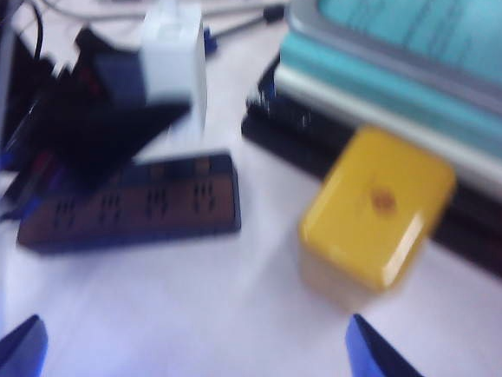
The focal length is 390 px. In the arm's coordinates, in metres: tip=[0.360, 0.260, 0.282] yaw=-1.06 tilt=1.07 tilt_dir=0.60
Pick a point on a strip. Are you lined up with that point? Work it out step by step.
Strip: at (138, 208)
Spot straight below the gripper: (271, 369)
Error right in the picture ≈ -0.111 m
Error up in the picture ≈ 0.121 m
Picture right, in the arm's axes = (cos(yaw), sin(yaw)) = (cos(-1.06), sin(-1.06)) = (0.489, -0.872)
Picture up, in the arm's axes = (-sin(yaw), cos(yaw)) = (0.872, 0.489)
Move = error right × picture right + error up × picture up = -0.111 × (0.489, -0.872) + 0.121 × (0.872, 0.489) = (0.051, 0.156) m
Target = tip + move = (0.360, 0.260) + (0.051, 0.156) = (0.411, 0.416) m
Distance to move = √(0.051² + 0.156²) = 0.164 m
Lined up (within 0.02 m)? 0.164 ≥ 0.02, so no
